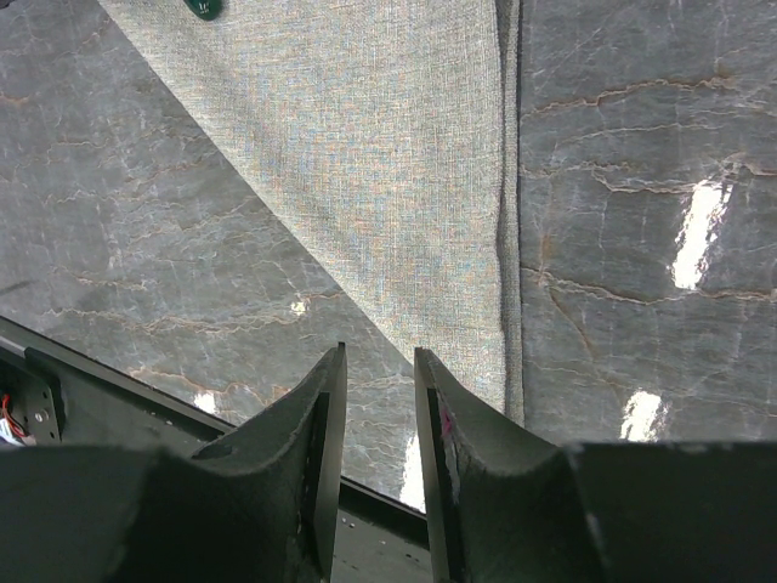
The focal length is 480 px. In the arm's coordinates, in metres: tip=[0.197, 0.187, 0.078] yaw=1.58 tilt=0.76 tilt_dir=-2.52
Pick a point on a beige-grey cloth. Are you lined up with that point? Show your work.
Beige-grey cloth: at (355, 109)
Where the gripper would land if lowered vertically: (454, 304)
Gap right in the picture ≈ -0.046 m
Gap up in the picture ≈ 0.081 m
Picture right, in the arm's axes = (cos(yaw), sin(yaw)) = (cos(1.58), sin(1.58)) = (-0.009, 1.000)
Picture up, in the arm's axes = (-sin(yaw), cos(yaw)) = (-1.000, -0.009)
Move = gap right * picture right + gap up * picture up = -0.046 * (-0.009, 1.000) + 0.081 * (-1.000, -0.009) = (-0.081, -0.047) m
Target = tip + move = (0.197, 0.187) + (-0.081, -0.047) = (0.116, 0.140) m
Distance to move = sqrt((-0.081)^2 + (-0.047)^2) = 0.094 m
Lined up (within 0.02 m)? 0.094 >= 0.02, so no
